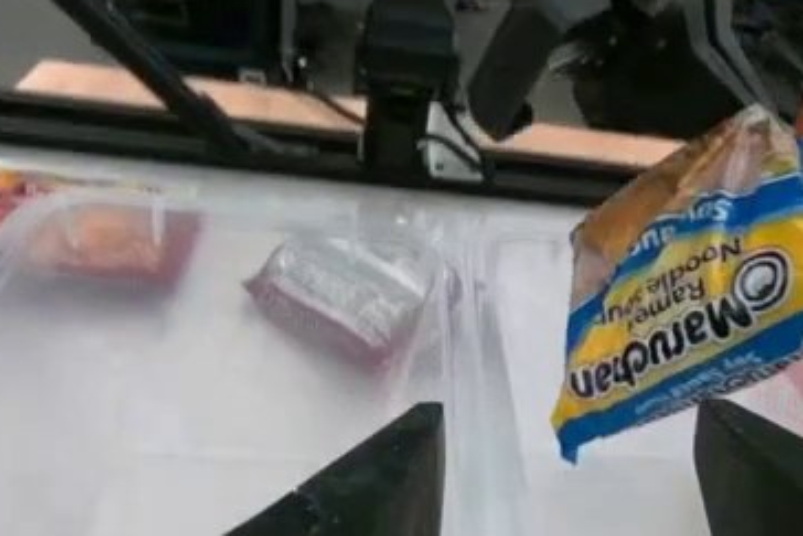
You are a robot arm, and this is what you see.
Along the tool's pointing axis, how far past the tip is the silver-red packet at (343, 294)? (Unit: centimeters) Number only.
33.5
Give me the side offset to the silver-red packet at (343, 294), measured from the fingertips. (Unit: centimeters) Number only. Use signs: + is right.
-11.2
